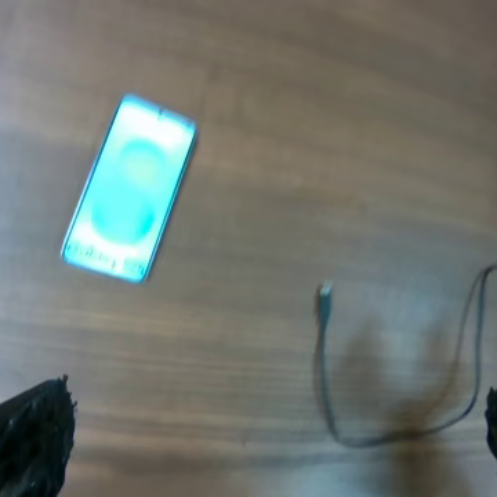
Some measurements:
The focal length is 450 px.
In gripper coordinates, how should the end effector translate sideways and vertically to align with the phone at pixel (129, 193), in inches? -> Left 5.5 inches / down 2.1 inches
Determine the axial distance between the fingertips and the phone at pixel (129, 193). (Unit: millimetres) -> 296 millimetres
